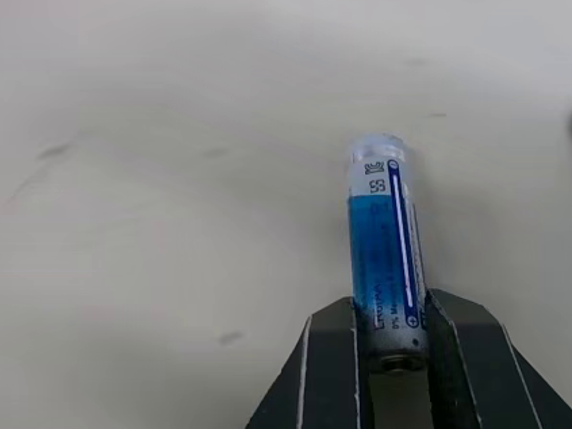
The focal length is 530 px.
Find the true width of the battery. Close to 1.3 centimeters.
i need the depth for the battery Estimated at 9.7 centimeters.
